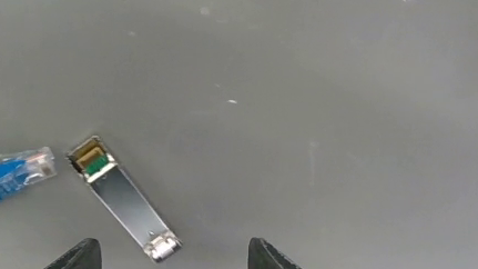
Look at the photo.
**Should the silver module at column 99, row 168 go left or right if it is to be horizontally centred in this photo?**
right

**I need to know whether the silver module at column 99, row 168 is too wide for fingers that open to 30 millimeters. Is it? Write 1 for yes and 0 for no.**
0

